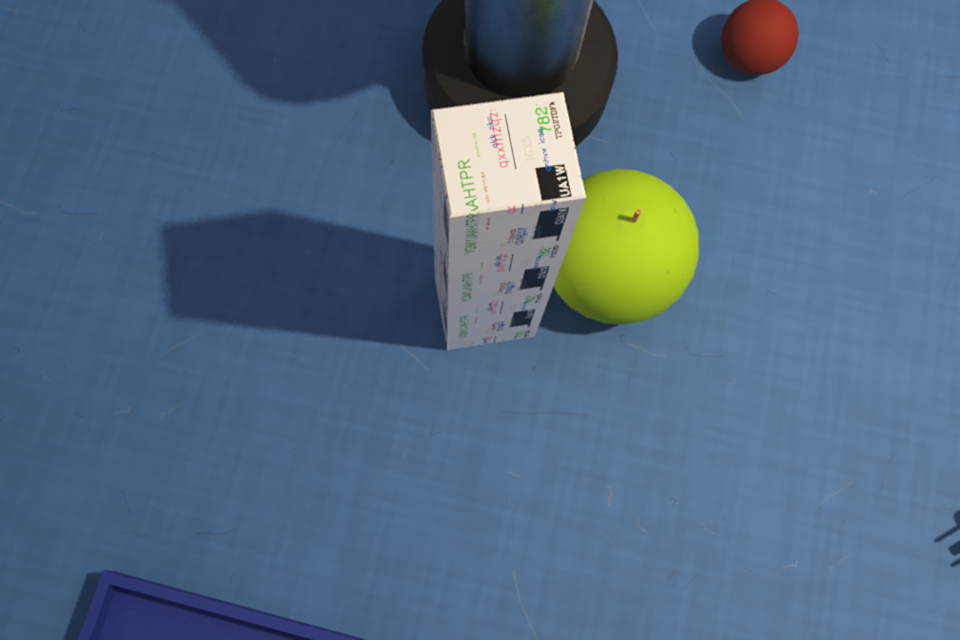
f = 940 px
Input: Tell me how far into the scene the ball at (759, 36) sits, measured from the camera.
Output: 48.2 centimetres.
Input: Along the viewing direction, how far away is the box at (501, 214)?
Output: 30.4 centimetres.
Input: The spot at (210, 539) is how far from the camera?
Output: 43.8 centimetres.
Input: Could you work out the distance between the spot at (593, 301) and the ball at (759, 36)?
Output: 17.4 centimetres.
Input: Estimate the camera's range to the spot at (454, 36).
Output: 47.6 centimetres.
Input: i need the depth for the spot at (435, 194)
Output: 35.7 centimetres.
